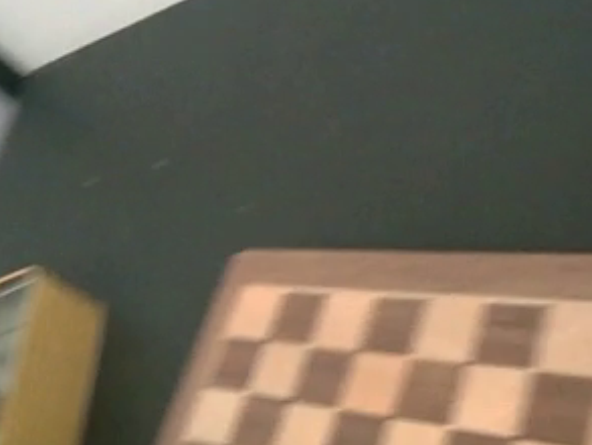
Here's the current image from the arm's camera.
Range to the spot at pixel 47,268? About 64.8 centimetres.
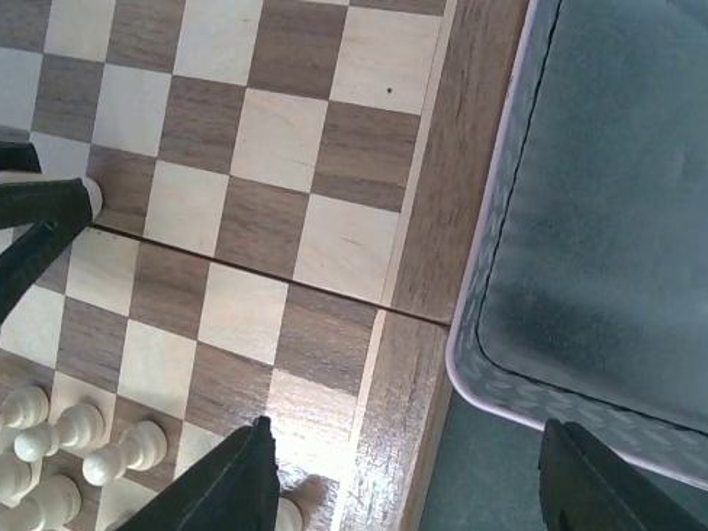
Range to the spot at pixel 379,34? About 17.0 centimetres.
